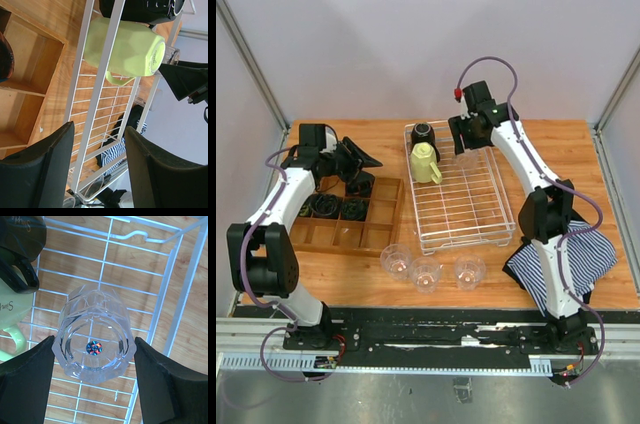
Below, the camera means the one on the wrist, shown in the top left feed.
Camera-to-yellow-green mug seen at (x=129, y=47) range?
It's roughly 227 mm from the lens.
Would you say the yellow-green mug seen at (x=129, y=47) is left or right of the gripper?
My answer: right.
